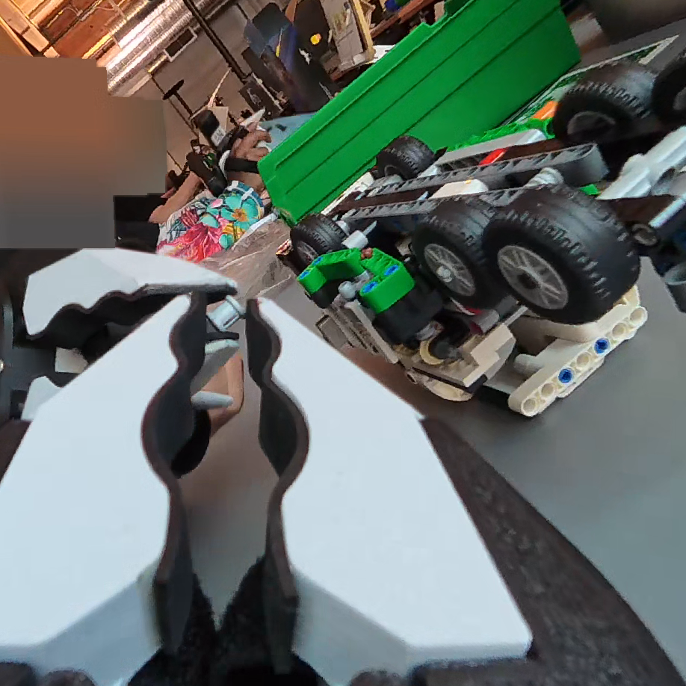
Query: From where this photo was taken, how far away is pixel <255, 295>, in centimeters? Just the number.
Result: 62.5
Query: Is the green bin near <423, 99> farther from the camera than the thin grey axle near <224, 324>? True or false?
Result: True.
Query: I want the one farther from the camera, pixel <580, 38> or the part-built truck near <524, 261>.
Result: pixel <580, 38>
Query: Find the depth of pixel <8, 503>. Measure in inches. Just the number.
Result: 2.8
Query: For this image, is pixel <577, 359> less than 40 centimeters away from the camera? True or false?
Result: True.
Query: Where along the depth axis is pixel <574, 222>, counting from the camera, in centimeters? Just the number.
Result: 12.8
